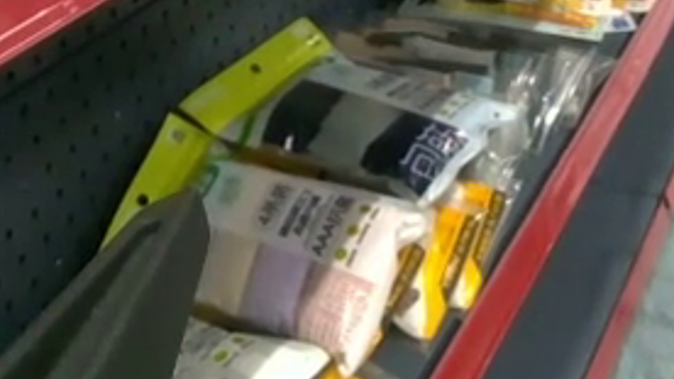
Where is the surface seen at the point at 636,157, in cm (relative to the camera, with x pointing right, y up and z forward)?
(49.9, 5.3, 129.1)

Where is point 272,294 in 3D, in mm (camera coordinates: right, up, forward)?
(-42, -74, 575)

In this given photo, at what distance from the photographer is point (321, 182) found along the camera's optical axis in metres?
0.615

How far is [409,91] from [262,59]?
150 mm

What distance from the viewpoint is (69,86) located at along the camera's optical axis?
64.4cm

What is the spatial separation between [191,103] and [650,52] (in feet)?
1.730

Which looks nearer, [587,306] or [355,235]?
[355,235]

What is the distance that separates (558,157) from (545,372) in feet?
1.251

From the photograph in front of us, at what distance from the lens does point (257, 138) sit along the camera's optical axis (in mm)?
658

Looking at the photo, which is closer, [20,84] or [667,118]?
[20,84]

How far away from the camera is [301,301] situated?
56.1 centimetres

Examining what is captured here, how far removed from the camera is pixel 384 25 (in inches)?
34.53

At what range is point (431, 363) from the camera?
582 millimetres

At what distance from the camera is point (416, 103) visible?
25.05 inches

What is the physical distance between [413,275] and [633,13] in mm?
540

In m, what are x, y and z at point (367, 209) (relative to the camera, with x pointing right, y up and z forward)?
(0.025, -0.015, 0.575)

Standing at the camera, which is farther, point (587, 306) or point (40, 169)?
point (587, 306)

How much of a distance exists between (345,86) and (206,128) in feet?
0.379

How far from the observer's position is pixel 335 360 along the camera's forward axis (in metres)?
0.540

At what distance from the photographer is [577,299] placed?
1083 millimetres

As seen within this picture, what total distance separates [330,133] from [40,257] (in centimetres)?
24.2

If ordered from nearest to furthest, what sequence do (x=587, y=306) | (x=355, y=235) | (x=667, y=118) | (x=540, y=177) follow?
1. (x=355, y=235)
2. (x=540, y=177)
3. (x=587, y=306)
4. (x=667, y=118)

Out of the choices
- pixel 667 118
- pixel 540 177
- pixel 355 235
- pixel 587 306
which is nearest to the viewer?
pixel 355 235
